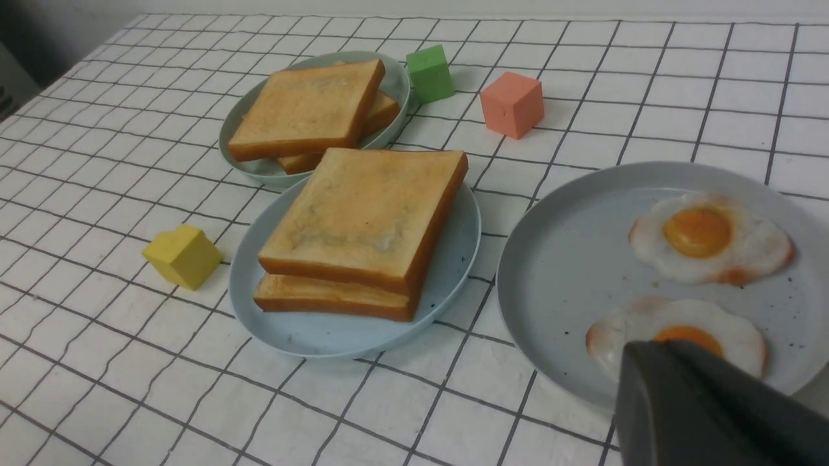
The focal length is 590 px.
the yellow block at column 182, row 254 width estimate: 49 millimeters
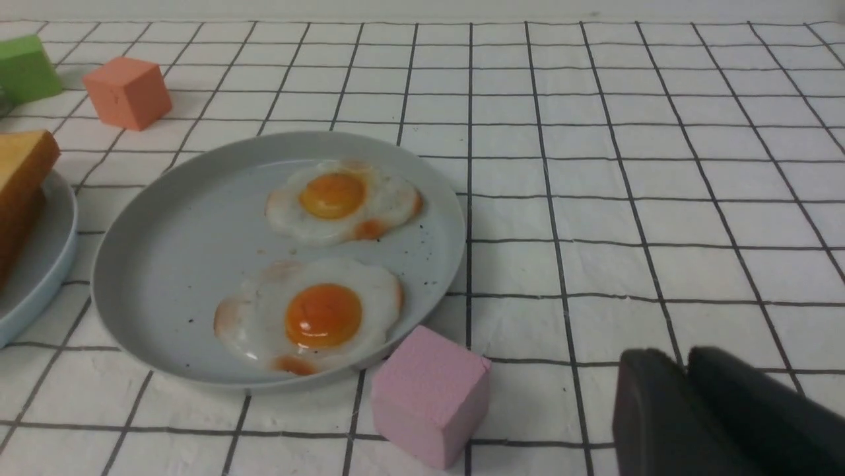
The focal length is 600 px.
the pink cube at column 430, row 397 width estimate: 46 millimeters
